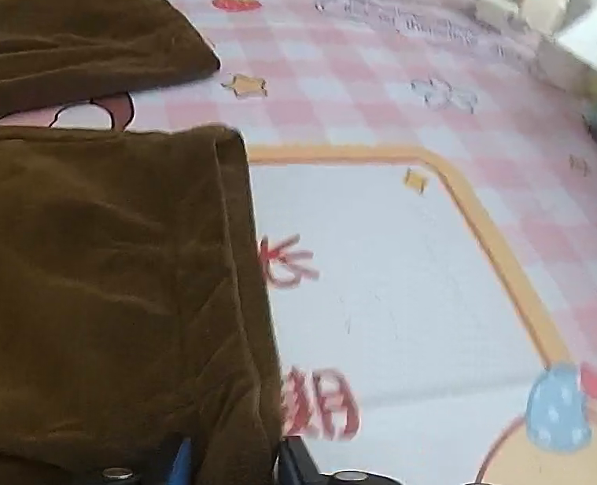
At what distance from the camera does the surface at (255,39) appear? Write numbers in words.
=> thirty-eight centimetres
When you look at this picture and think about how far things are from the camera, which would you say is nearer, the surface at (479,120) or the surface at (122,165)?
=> the surface at (122,165)
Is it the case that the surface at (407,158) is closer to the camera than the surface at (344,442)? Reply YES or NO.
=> NO
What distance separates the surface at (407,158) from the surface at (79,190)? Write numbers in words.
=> sixteen centimetres
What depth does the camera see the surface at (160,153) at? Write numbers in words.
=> twenty-three centimetres
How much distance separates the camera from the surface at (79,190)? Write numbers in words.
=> twenty-one centimetres
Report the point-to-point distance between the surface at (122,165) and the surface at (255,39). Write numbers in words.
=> nineteen centimetres
